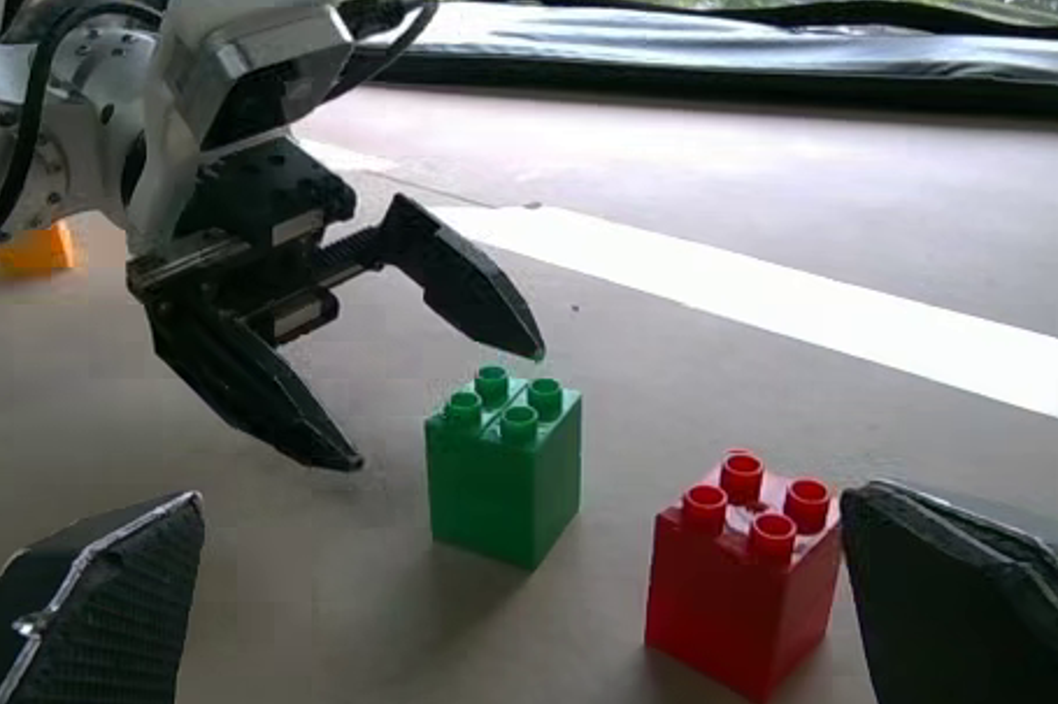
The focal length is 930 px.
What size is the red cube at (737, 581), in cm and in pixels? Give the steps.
True span ~ 4.7 cm
Opposite edges: (701, 669), (781, 476)
Span in the image = sqrt((781 - 701)**2 + (669 - 476)**2) = 209 px
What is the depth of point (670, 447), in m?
0.29
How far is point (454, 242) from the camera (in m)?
0.29
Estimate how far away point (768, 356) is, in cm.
33.2
